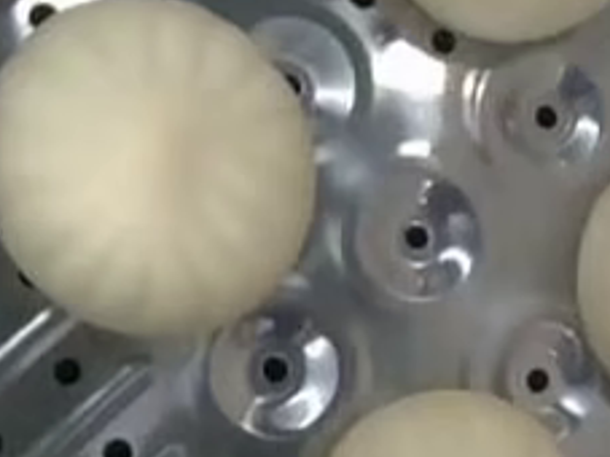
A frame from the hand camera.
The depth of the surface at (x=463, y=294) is 23.7 centimeters.
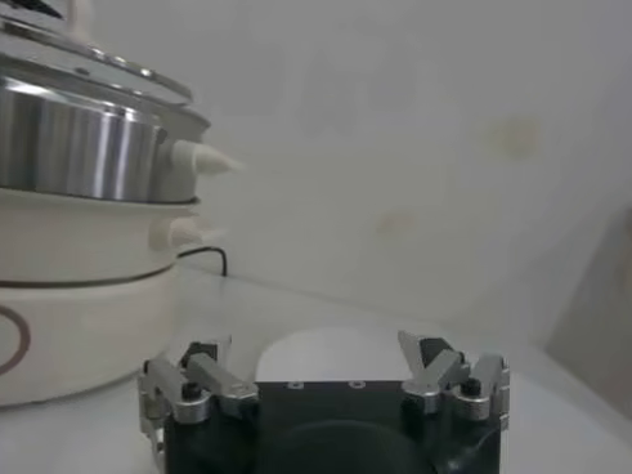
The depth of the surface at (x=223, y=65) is 70.5 centimeters.
